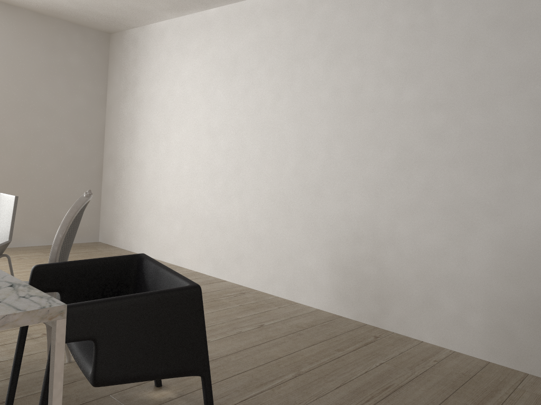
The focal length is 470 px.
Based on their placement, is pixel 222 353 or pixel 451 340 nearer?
pixel 222 353

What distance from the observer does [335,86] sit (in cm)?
331

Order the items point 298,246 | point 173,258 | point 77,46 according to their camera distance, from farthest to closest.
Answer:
point 77,46 → point 173,258 → point 298,246

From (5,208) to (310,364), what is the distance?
5.92 feet

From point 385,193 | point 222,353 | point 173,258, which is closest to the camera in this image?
point 222,353

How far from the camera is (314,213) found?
11.3 feet

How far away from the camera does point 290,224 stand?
3.58m

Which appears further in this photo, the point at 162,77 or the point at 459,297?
the point at 162,77

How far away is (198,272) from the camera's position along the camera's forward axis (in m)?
4.26

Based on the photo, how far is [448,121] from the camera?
2789mm

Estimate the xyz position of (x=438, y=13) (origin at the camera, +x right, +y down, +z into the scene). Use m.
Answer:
(1.01, -1.15, 2.83)

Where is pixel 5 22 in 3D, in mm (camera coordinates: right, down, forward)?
(-2542, -1728, 4486)

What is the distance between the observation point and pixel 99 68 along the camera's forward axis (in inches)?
206

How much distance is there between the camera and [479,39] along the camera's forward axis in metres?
2.68

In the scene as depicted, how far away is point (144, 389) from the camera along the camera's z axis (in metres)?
2.00

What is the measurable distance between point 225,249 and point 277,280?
0.62m

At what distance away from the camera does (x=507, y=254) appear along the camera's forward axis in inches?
101

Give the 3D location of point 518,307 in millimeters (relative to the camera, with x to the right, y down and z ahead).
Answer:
(1345, 569, 2540)

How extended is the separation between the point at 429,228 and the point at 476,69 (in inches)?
38.0

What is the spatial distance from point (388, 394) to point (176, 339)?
1.16 m

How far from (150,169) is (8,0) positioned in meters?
2.02

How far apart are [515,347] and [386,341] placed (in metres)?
0.69

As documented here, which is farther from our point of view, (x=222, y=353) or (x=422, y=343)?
(x=422, y=343)
